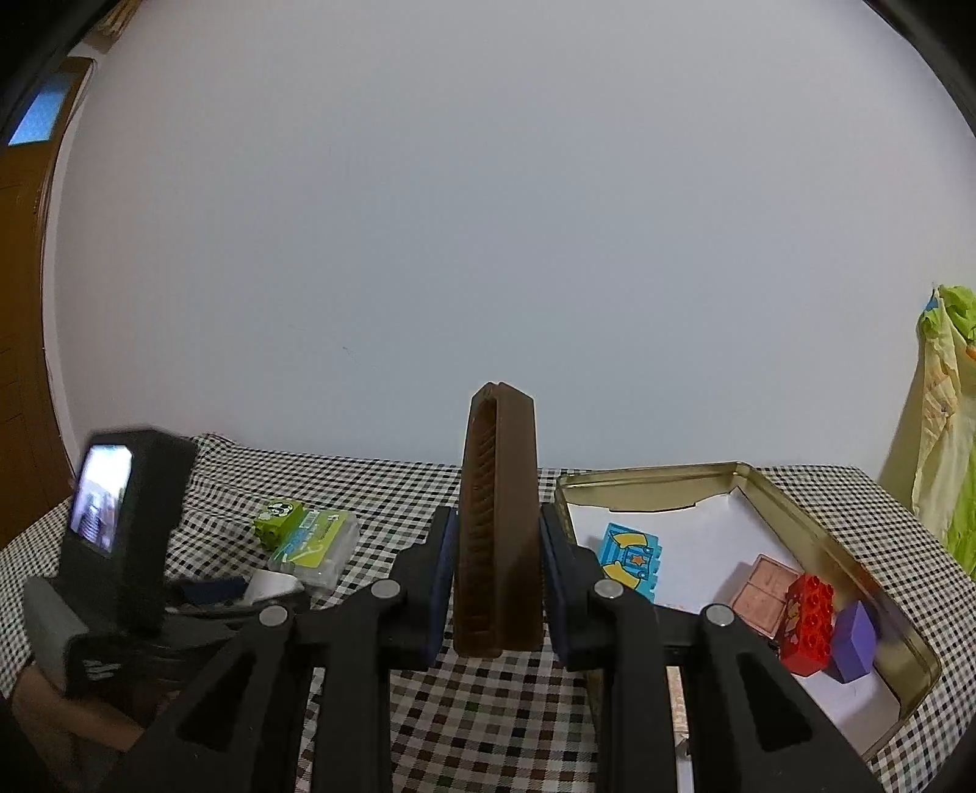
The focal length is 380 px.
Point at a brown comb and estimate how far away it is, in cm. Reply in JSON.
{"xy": [499, 574], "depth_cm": 9.6}
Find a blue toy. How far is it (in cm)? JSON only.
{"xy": [628, 552], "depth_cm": 21.8}
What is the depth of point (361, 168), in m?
0.33
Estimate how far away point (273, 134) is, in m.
0.32
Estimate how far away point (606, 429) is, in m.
0.40
